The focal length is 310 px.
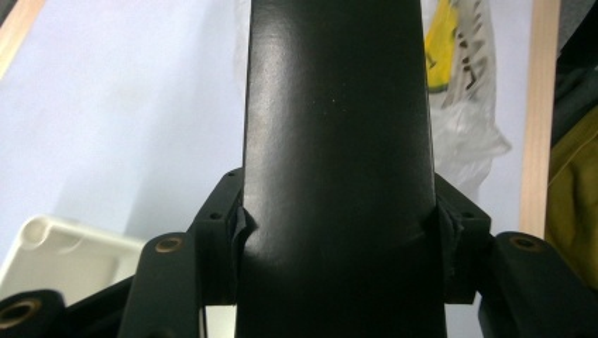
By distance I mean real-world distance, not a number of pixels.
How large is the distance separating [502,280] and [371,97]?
0.175 ft

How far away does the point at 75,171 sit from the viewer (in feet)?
0.897

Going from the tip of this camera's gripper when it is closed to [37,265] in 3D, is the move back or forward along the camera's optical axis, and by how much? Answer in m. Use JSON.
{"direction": "forward", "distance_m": 0.075}

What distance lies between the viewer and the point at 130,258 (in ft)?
0.812

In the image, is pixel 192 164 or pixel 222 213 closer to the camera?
pixel 222 213

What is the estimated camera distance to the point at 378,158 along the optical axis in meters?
0.082

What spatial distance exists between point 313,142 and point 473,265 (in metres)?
0.050

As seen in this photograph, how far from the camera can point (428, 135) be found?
3.28 inches

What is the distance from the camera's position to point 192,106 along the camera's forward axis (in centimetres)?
28.5

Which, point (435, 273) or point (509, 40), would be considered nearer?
point (435, 273)

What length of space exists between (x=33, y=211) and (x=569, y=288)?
0.352 m

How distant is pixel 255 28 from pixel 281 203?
53 millimetres

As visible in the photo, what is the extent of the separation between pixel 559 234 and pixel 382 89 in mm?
325

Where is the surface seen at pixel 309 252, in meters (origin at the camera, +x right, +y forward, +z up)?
(0.003, 0.077, -0.021)

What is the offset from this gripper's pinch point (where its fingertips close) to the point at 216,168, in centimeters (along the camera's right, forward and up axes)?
(-8.2, 15.5, 0.8)

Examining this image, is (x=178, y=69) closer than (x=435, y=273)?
No

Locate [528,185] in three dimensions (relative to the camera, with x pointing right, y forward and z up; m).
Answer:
(0.195, 0.259, -0.014)

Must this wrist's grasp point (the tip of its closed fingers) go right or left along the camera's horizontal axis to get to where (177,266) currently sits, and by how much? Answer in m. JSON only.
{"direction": "left", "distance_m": 0.034}

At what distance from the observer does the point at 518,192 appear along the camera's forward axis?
25.0cm

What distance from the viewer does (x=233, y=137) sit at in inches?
10.81

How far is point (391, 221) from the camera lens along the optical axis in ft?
0.257

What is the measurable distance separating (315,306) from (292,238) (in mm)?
17

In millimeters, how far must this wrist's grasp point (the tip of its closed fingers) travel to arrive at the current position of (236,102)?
195

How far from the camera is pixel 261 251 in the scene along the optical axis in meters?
0.078

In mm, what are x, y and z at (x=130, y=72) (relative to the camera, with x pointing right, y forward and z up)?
(-166, 298, 95)
